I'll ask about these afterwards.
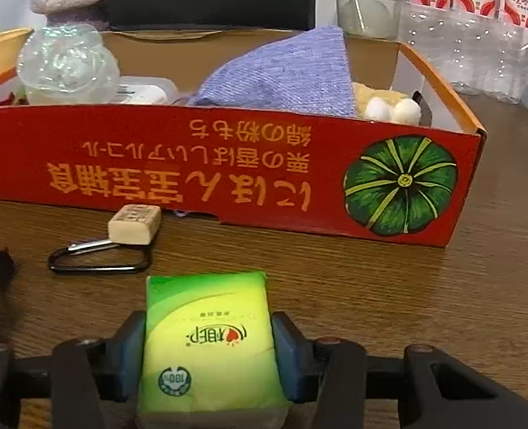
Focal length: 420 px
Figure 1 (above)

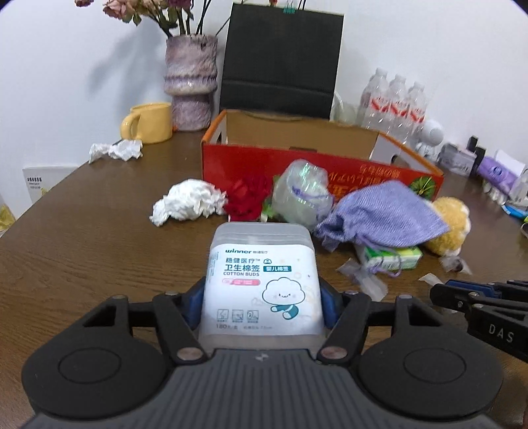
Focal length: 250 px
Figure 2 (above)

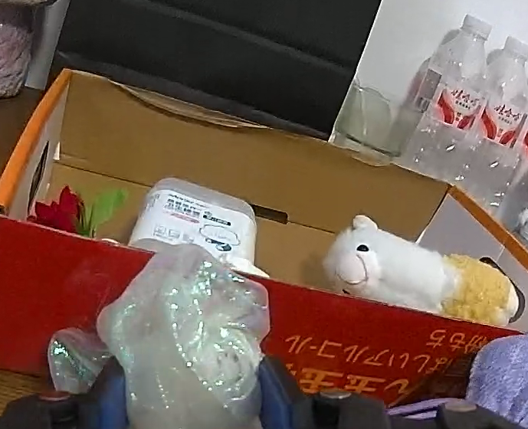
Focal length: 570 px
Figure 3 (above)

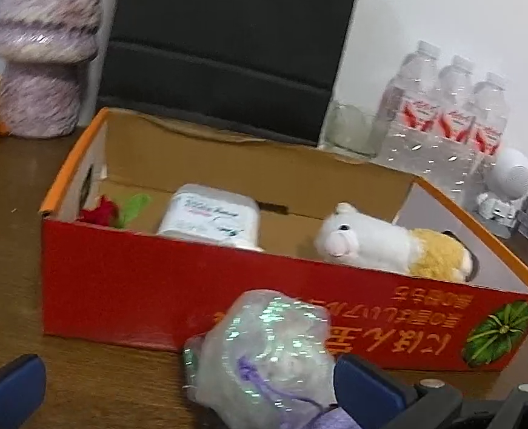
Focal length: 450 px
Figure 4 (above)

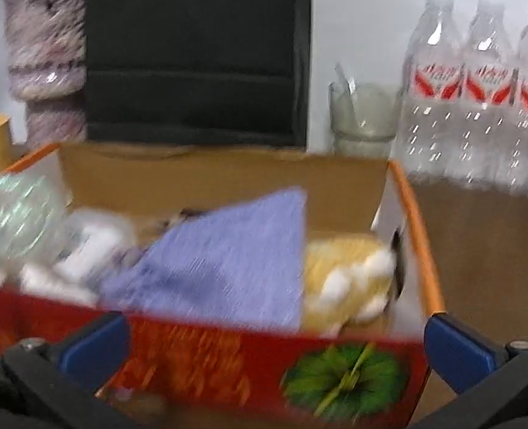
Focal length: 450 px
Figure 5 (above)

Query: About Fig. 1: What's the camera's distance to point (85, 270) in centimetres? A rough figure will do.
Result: about 20 cm
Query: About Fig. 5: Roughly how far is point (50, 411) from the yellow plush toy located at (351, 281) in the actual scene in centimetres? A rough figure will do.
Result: about 21 cm
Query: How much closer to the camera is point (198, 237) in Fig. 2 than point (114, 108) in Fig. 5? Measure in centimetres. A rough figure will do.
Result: 27 cm
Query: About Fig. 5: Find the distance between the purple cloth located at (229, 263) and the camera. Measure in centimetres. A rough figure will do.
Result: about 25 cm
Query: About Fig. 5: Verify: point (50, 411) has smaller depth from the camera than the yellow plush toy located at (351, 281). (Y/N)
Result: Y
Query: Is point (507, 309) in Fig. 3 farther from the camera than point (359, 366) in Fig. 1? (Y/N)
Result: Y
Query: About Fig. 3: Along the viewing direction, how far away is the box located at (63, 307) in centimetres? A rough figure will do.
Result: about 20 cm
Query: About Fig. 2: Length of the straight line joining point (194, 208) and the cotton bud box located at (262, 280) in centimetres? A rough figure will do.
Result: about 14 cm
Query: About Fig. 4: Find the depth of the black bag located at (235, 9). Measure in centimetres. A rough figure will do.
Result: about 46 cm
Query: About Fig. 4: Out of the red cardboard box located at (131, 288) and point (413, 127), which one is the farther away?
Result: point (413, 127)
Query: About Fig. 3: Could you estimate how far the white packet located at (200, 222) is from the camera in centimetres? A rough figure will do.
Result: about 30 cm
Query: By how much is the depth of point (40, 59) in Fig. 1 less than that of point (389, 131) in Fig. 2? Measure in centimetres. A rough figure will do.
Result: 37 cm
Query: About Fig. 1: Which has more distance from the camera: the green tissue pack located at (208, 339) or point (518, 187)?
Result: point (518, 187)
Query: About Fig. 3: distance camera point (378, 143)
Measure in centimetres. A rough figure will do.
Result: about 60 cm
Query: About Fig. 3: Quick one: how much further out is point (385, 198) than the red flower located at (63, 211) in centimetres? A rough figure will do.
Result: about 24 cm
